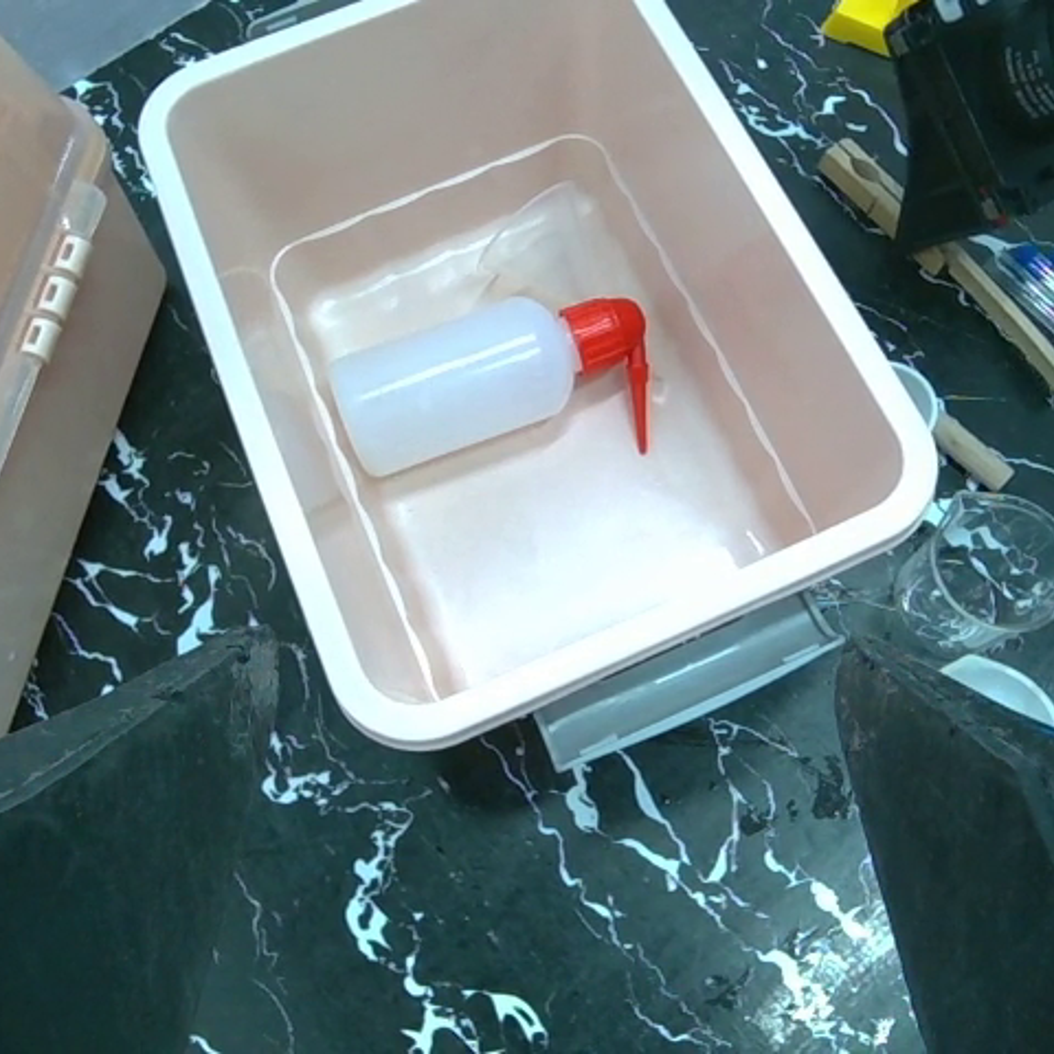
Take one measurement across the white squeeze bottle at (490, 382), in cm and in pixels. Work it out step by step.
Real span ≈ 15.0 cm
Edges: (332, 396), (649, 369)
Apparent span = √((649 − 332)² + (396 − 369)²) = 318 px
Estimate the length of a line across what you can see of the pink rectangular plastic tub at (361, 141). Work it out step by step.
Real span ≈ 21.1 cm
Edges: (241, 437), (796, 215)
Apparent span = √((796 − 241)² + (437 − 215)²) = 598 px
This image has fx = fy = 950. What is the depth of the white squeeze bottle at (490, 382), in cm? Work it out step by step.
Depth = focal length × real span / apparent span = 950 × 15.0 / 318 = 44.8 cm
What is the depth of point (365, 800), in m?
0.429
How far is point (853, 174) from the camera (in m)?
0.500
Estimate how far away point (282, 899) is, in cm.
41.8
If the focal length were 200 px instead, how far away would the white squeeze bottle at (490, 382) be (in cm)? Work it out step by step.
Depth = focal length × real span / apparent span = 200 × 15.0 / 318 = 9.4 cm
